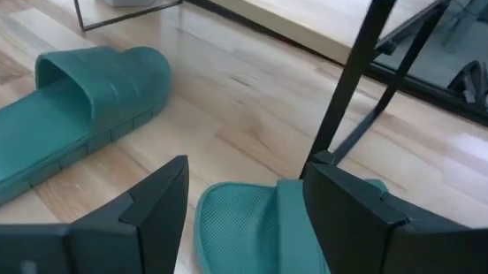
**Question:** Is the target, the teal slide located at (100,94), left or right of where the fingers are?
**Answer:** Left

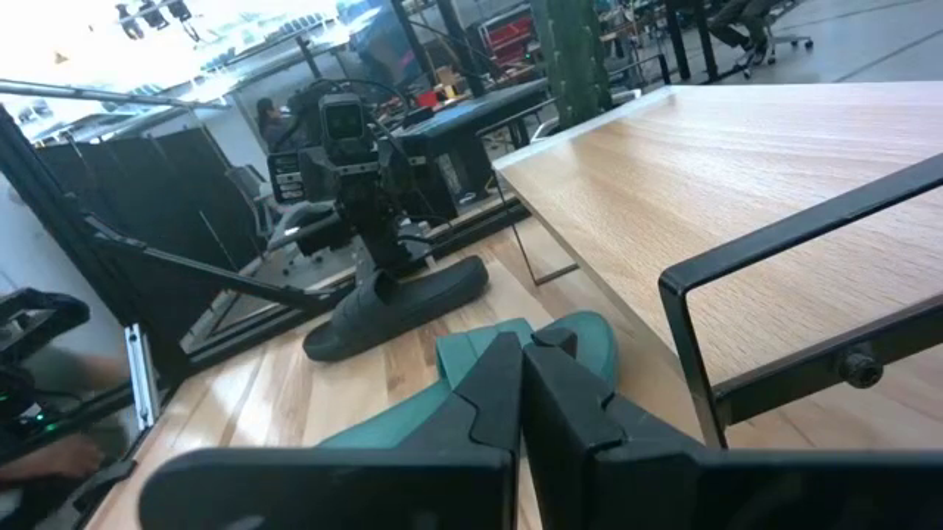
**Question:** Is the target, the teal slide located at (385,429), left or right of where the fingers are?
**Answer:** Left

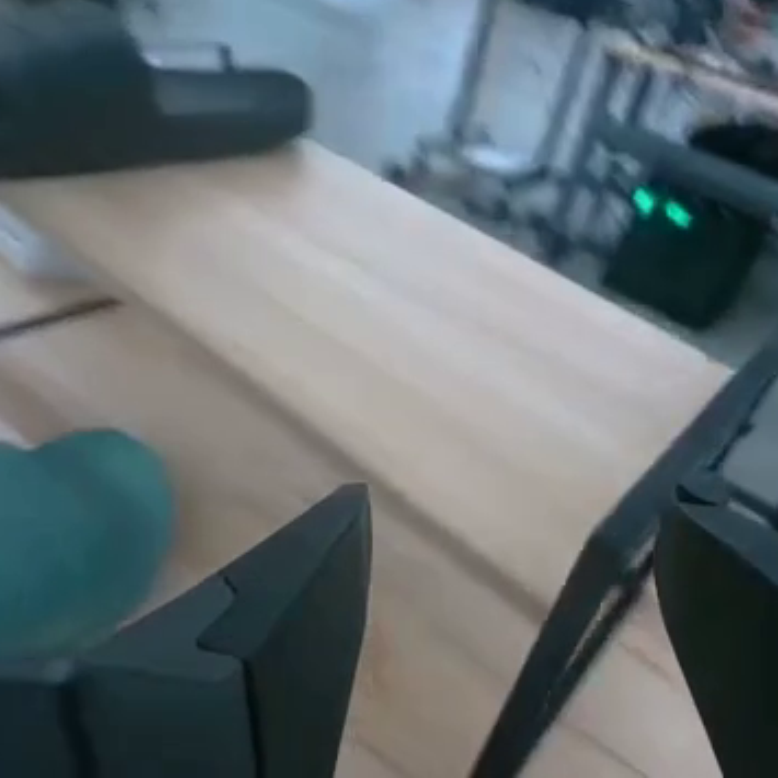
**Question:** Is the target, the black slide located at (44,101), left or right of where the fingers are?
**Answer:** Left

